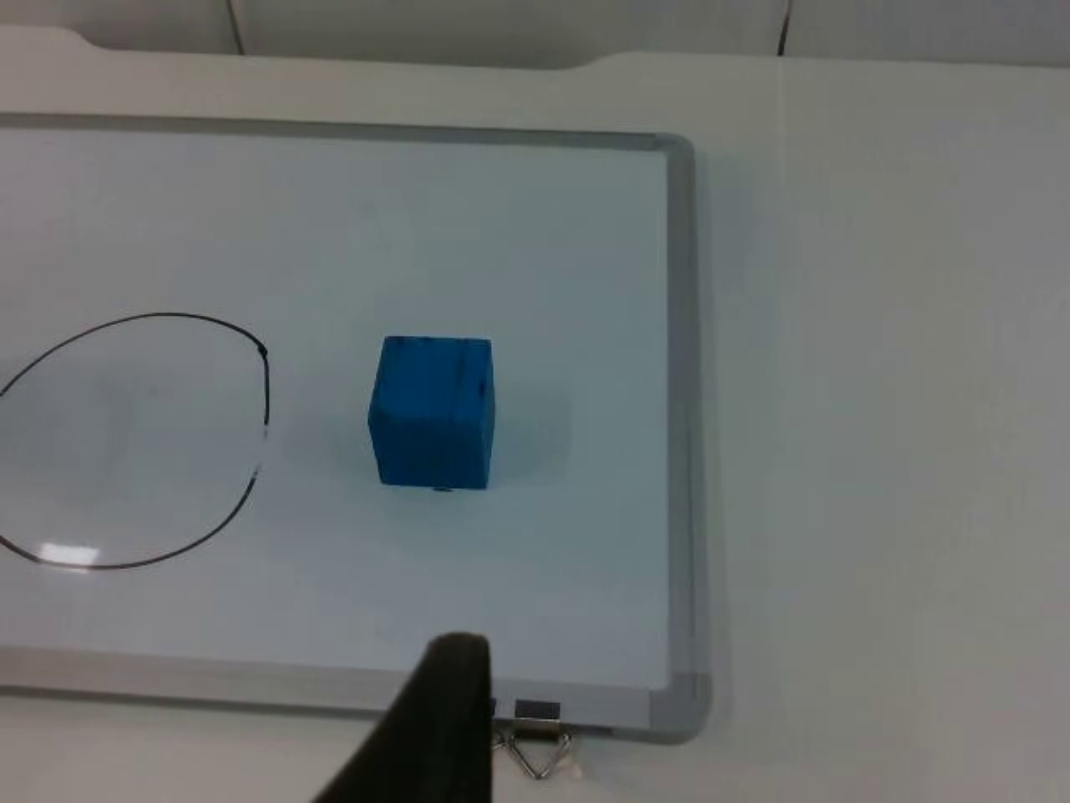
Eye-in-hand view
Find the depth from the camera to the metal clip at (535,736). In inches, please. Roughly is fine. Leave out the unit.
16

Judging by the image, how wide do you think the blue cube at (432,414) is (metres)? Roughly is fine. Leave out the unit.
0.06

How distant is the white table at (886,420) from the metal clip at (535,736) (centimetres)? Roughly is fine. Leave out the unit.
24

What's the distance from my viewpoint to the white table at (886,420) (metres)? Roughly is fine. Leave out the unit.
0.50

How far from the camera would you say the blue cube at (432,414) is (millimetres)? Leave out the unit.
435

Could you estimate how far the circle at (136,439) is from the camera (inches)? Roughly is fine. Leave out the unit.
20

